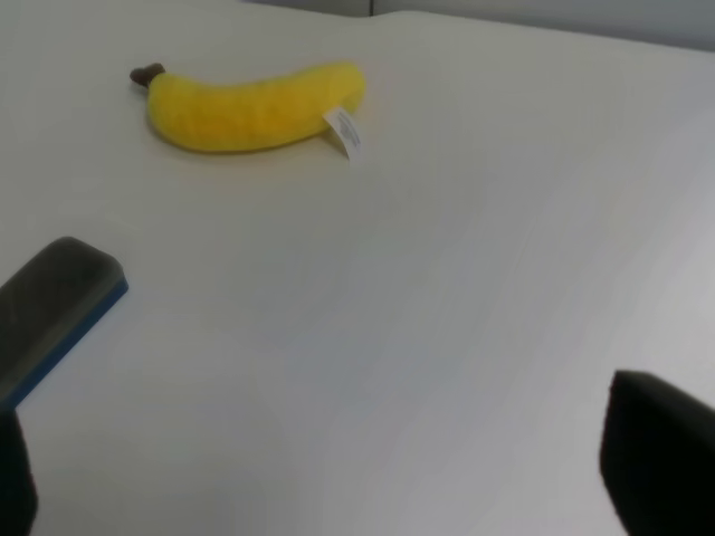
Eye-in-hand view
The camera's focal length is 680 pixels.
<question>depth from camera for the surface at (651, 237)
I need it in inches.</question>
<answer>17.9</answer>
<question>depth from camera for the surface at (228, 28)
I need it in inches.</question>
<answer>22.9</answer>
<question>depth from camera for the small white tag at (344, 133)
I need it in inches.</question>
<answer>19.4</answer>
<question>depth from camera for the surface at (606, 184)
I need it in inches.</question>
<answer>19.0</answer>
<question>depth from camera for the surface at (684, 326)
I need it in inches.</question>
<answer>16.4</answer>
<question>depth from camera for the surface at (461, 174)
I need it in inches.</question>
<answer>19.2</answer>
